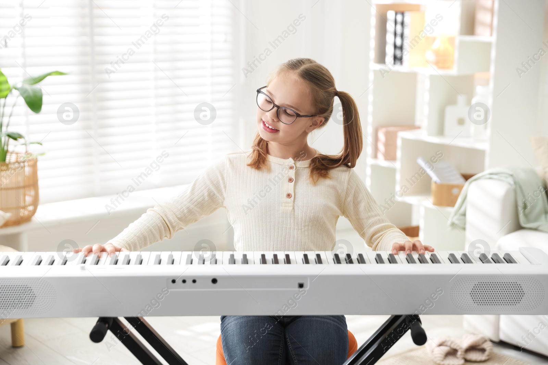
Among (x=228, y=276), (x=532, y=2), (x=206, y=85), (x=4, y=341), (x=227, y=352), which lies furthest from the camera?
(x=206, y=85)

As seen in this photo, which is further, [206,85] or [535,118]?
[206,85]

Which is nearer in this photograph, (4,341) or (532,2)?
(4,341)

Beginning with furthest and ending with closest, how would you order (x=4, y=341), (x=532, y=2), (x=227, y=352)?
1. (x=532, y=2)
2. (x=4, y=341)
3. (x=227, y=352)

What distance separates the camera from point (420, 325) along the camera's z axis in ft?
3.44

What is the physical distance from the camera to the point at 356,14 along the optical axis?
374 centimetres

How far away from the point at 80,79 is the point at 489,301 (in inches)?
100

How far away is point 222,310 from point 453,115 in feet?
7.83

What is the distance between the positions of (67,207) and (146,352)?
6.76 ft

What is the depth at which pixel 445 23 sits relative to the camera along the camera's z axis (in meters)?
3.07

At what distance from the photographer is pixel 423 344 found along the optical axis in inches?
40.3

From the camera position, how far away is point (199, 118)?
346cm

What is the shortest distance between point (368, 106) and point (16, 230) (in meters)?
2.32

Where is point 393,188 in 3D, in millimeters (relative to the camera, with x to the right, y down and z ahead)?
(760, 42, 3639)

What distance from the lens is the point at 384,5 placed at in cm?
333

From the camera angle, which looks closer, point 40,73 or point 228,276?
point 228,276

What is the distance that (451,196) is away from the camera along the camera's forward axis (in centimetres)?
304

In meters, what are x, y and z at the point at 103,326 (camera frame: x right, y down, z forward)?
(-0.31, 0.26, 1.02)

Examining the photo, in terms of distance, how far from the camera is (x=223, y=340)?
1.27m

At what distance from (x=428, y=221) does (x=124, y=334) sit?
7.85 feet

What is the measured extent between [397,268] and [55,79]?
2424 mm

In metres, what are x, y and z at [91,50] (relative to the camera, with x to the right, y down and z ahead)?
(-0.97, -0.70, 3.04)

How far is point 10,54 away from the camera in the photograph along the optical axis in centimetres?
281
